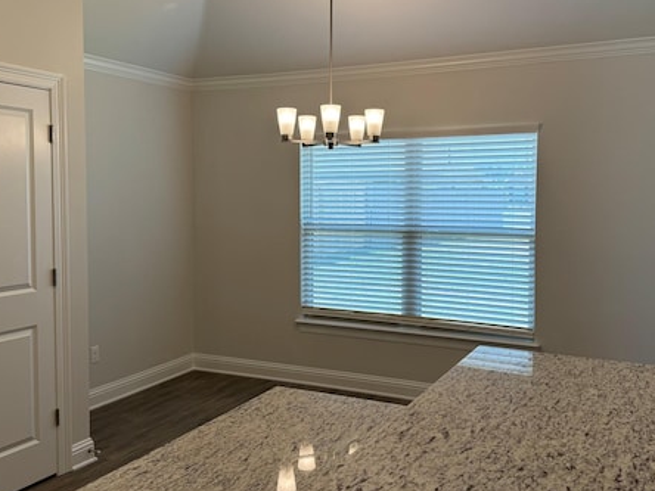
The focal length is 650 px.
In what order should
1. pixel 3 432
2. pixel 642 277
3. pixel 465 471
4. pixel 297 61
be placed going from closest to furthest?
1. pixel 465 471
2. pixel 3 432
3. pixel 642 277
4. pixel 297 61

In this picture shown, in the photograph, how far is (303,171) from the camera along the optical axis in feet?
17.0

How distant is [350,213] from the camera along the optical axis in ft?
16.7

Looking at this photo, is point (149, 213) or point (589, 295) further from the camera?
point (149, 213)

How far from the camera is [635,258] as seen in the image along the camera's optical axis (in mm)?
4112

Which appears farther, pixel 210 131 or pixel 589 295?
pixel 210 131

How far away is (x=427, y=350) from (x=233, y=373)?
68.4 inches

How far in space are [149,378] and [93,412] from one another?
0.62 m

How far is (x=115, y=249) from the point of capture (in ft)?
15.9

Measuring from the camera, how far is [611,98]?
162 inches

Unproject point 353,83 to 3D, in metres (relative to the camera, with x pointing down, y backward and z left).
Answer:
(-1.24, -4.89, -0.20)

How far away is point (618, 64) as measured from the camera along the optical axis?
13.4 feet

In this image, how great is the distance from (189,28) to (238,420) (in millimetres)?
3790

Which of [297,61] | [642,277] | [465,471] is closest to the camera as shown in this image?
[465,471]

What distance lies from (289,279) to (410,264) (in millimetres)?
1030

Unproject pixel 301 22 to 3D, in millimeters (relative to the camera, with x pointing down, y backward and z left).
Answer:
(-1600, -4590, 185)

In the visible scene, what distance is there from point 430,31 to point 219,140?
6.63ft

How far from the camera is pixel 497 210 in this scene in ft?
14.8

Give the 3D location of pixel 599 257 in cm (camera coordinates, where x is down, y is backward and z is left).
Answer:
(8, -421, -178)

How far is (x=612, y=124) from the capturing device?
411 centimetres

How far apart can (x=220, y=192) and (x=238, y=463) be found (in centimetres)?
417

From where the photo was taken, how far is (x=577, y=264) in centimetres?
429

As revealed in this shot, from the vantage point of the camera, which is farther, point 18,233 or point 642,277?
point 642,277
